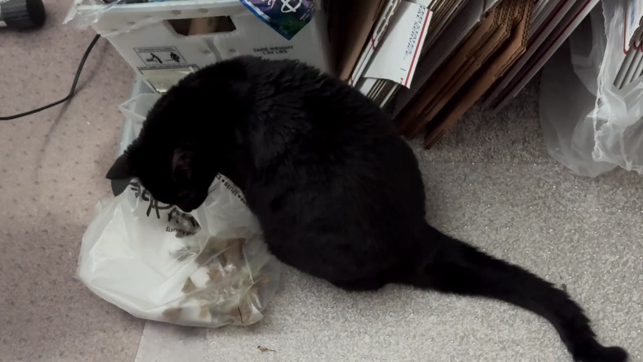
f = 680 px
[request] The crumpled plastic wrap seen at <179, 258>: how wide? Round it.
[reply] 10 inches
